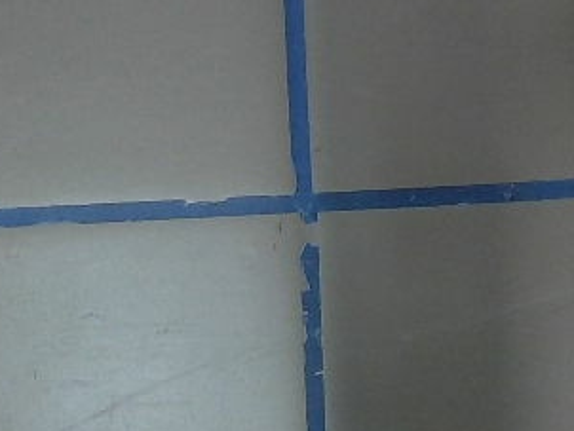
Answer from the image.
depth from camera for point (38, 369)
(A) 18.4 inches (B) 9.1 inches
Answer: A
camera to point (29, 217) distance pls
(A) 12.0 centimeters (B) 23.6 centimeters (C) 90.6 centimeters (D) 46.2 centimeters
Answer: D
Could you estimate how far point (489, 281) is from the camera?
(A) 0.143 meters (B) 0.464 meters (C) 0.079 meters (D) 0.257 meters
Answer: B
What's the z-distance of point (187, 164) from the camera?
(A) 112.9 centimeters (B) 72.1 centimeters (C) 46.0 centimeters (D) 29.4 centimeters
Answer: C
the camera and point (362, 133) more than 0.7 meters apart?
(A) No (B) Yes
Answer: A
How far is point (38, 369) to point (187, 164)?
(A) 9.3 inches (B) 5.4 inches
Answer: B
